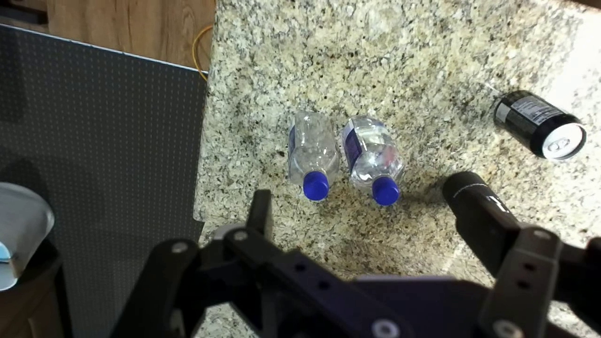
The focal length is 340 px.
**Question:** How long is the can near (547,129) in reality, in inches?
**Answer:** 5.2 in.

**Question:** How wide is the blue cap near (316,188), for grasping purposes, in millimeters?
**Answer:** 30 mm.

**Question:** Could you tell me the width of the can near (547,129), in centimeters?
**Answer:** 6.3 cm.

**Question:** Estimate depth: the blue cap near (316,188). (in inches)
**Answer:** 15.7 in.

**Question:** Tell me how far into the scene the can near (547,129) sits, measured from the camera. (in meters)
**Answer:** 0.436 m.

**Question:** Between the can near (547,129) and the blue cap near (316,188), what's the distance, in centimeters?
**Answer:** 30.5 cm.

